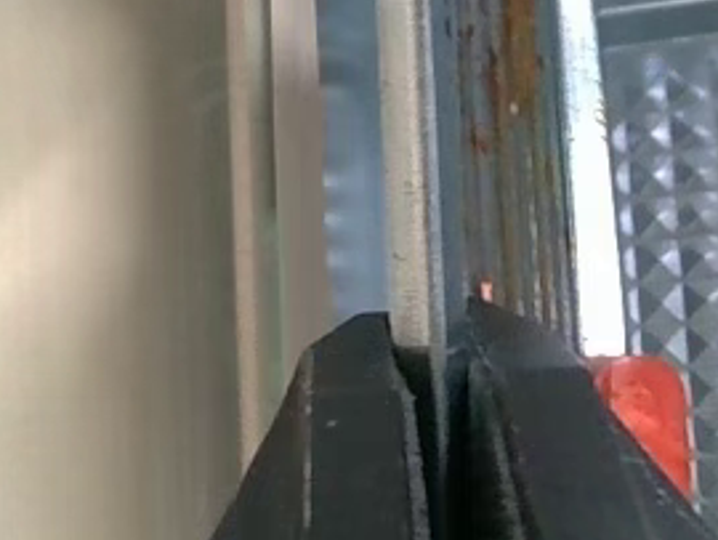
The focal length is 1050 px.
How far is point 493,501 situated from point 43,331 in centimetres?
14.8

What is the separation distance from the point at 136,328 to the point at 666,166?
0.160 m

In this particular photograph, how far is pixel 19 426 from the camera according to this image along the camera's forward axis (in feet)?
0.625

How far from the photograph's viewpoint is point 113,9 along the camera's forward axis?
0.228 m

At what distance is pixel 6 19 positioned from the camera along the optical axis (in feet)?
0.655

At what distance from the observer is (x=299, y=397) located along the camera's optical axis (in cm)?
7.4

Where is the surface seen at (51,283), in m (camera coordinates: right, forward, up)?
(-0.060, 0.203, -0.002)

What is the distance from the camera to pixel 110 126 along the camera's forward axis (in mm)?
224

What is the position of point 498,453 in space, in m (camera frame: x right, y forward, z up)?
(0.009, 0.069, -0.012)

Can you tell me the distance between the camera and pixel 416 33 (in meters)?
0.085

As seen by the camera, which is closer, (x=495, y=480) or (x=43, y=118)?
(x=495, y=480)

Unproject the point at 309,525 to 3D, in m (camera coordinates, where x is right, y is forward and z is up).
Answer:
(-0.003, 0.063, -0.015)

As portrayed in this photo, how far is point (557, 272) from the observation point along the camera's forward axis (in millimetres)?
173

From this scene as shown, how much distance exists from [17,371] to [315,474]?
0.139 metres

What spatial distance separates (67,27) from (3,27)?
19mm

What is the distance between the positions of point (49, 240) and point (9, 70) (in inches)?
1.32

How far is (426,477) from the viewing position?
77mm

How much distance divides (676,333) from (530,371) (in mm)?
230

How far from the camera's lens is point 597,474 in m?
0.067
